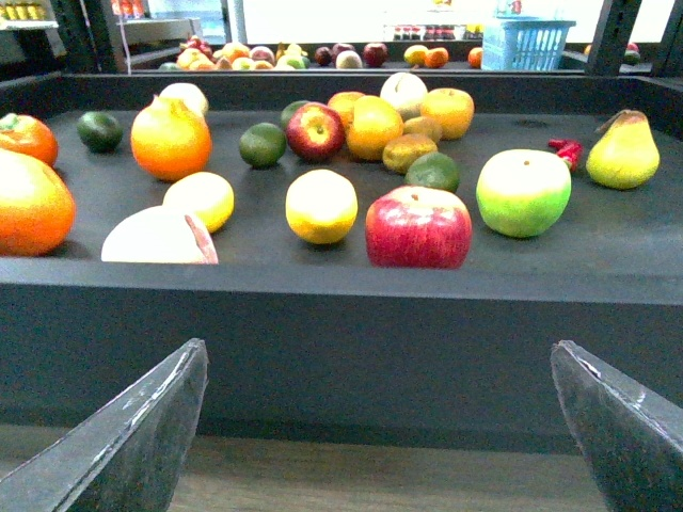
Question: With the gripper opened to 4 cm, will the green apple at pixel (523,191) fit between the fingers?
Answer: No.

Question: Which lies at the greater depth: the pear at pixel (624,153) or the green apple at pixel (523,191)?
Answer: pear

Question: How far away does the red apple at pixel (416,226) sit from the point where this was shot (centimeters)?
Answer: 30.3

